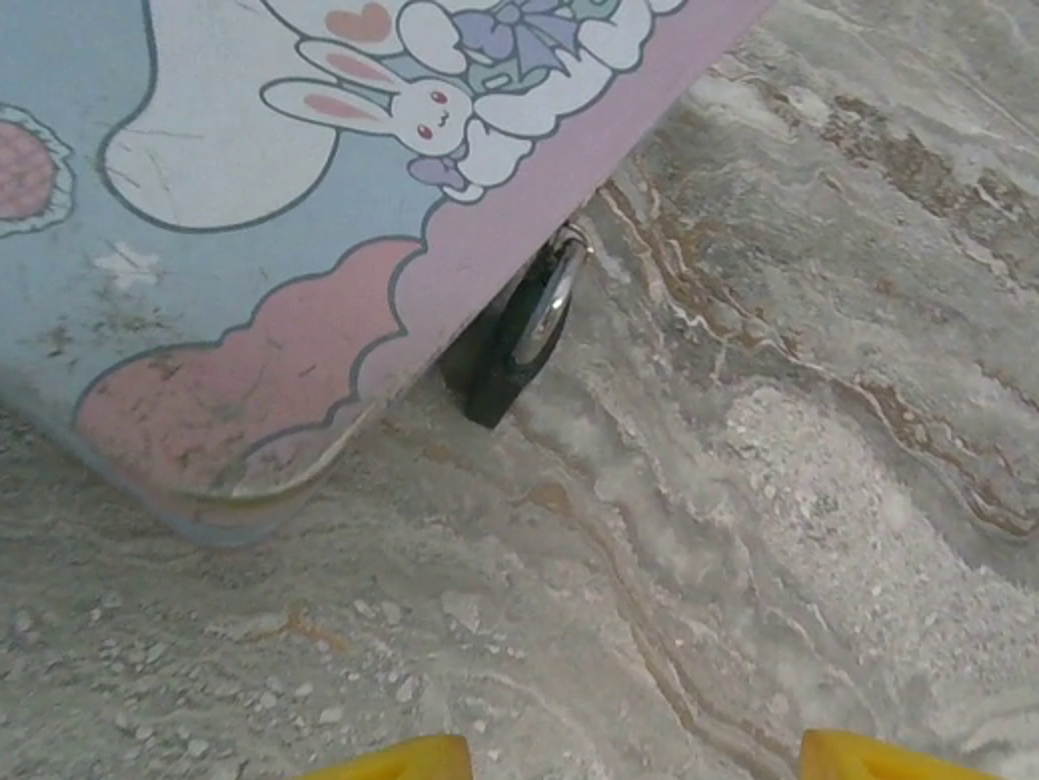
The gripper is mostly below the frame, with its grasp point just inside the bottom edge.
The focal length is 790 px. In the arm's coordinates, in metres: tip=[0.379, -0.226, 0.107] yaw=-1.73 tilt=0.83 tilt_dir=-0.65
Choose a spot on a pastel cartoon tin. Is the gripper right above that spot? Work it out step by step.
Pastel cartoon tin: at (232, 221)
Where the gripper would land: (444, 737)
Error right in the image: about -0.050 m
Error up in the image: about 0.067 m
Image right, in the arm's axes = (cos(yaw), sin(yaw)) = (cos(-1.73), sin(-1.73)) = (-0.159, -0.987)
Image up, in the arm's axes = (-sin(yaw), cos(yaw)) = (0.987, -0.159)
Move = error right * image right + error up * image up = -0.050 * (-0.159, -0.987) + 0.067 * (0.987, -0.159) = (0.074, 0.039) m
Target = tip + move = (0.379, -0.226) + (0.074, 0.039) = (0.453, -0.187) m
Distance to move = sqrt(0.074^2 + 0.039^2) = 0.084 m
Lined up (within 0.02 m)? 0.084 >= 0.02, so no
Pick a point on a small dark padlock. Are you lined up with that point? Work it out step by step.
Small dark padlock: at (522, 345)
Where the gripper would land: (444, 737)
Error right in the image: about 0.001 m
Error up in the image: about 0.075 m
Image right, in the arm's axes = (cos(yaw), sin(yaw)) = (cos(-1.73), sin(-1.73)) = (-0.159, -0.987)
Image up, in the arm's axes = (-sin(yaw), cos(yaw)) = (0.987, -0.159)
Move = error right * image right + error up * image up = 0.001 * (-0.159, -0.987) + 0.075 * (0.987, -0.159) = (0.074, -0.013) m
Target = tip + move = (0.379, -0.226) + (0.074, -0.013) = (0.453, -0.239) m
Distance to move = sqrt(0.074^2 + (-0.013)^2) = 0.075 m
Lined up (within 0.02 m)? 0.075 >= 0.02, so no
